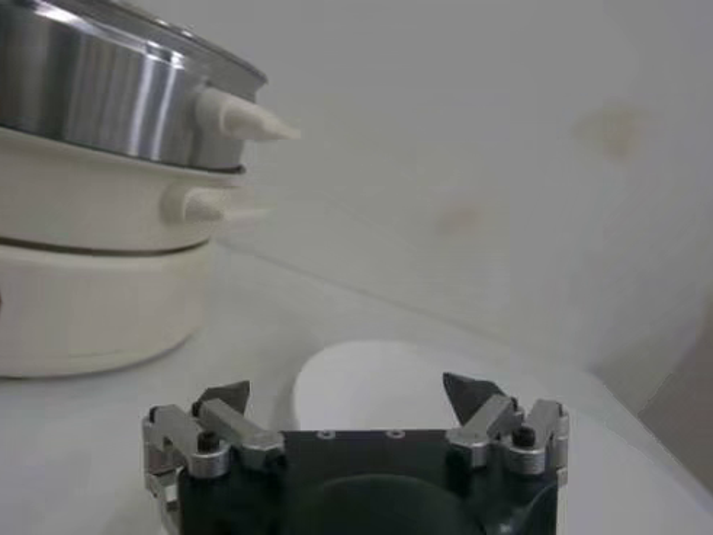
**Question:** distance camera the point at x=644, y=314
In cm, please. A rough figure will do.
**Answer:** Around 69 cm.

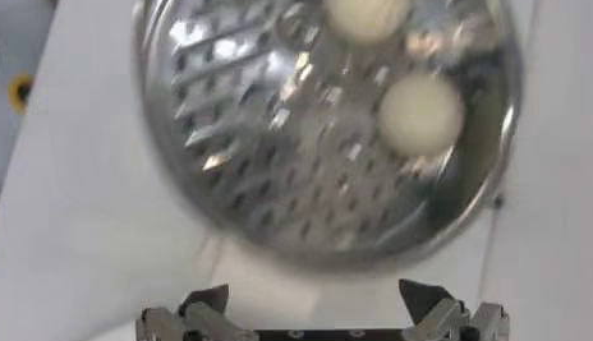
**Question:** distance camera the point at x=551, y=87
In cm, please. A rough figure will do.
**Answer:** Around 57 cm.

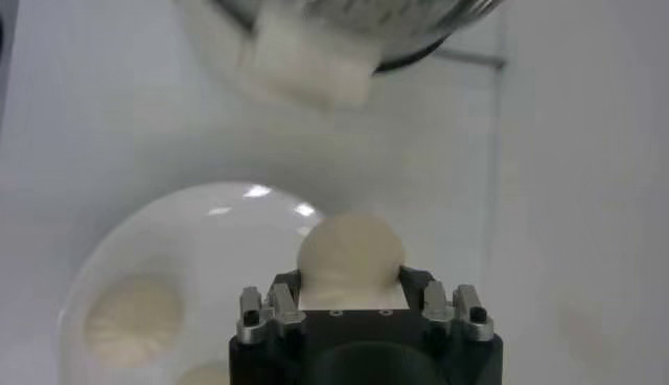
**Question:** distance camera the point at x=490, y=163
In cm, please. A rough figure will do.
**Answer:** Around 52 cm.

